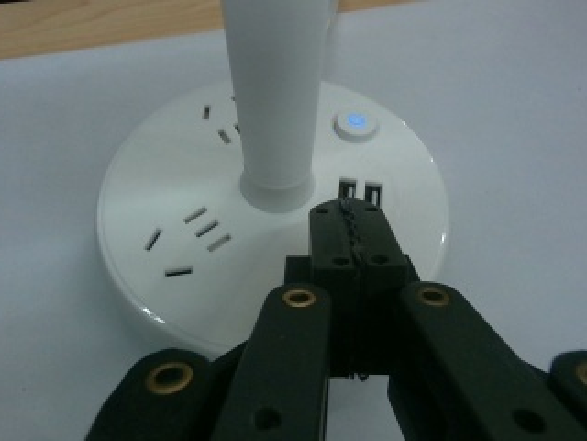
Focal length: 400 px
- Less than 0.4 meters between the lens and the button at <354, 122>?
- Yes.
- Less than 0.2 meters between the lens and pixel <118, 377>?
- Yes.
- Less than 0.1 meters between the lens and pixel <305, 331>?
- Yes.
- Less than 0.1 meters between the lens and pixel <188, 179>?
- No.
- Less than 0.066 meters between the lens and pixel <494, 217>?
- No.
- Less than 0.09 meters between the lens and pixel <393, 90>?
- No.
